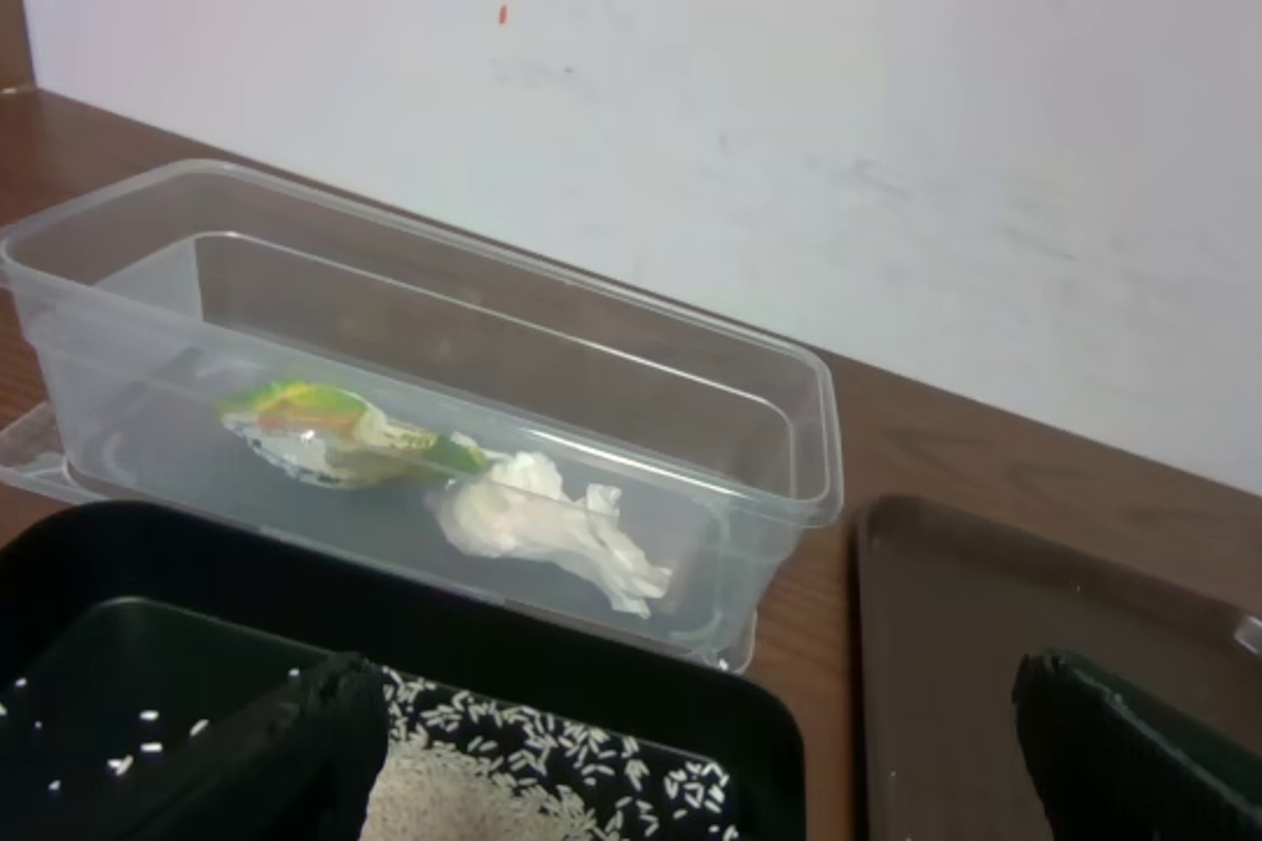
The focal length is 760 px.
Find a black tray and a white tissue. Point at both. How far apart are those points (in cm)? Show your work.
Black tray: pixel (155, 610), depth ≈ 27.3 cm
White tissue: pixel (508, 512), depth ≈ 30.7 cm
Offset across the image ≈ 12.5 cm
Depth offset = 30.7 - 27.3 = 3.4 cm
Total distance = √(offset across the image² + depth offset²) = √(12.5² + 3.4²) = 13.0 cm
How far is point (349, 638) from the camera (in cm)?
28.0
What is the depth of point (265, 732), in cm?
7.6
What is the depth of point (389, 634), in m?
0.28
